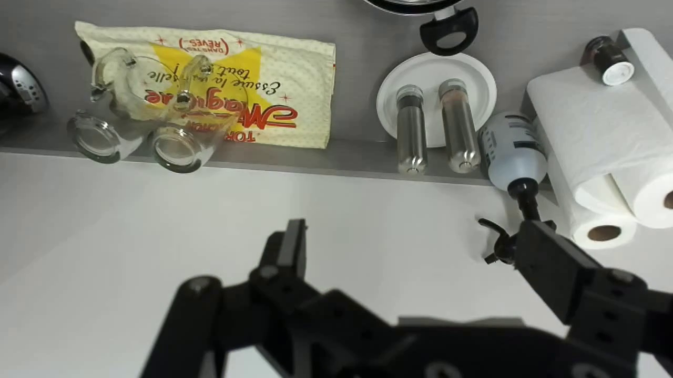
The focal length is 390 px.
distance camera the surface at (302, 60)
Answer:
roughly 29.4 in
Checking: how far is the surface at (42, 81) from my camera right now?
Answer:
roughly 35.1 in
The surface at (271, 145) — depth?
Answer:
roughly 35.6 in
